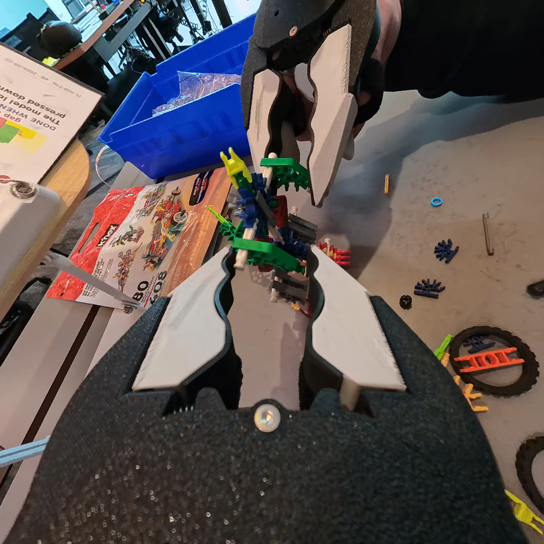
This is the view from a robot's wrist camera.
Quick one: depth of point (328,320)? Spell it out.
Answer: eight centimetres
Quick one: depth of point (345,91)? Spell it out.
Answer: thirteen centimetres
Quick one: depth of point (530,388)? Spell it out.
Answer: fourteen centimetres
Quick one: depth of point (530,478)? Spell it out.
Answer: thirteen centimetres
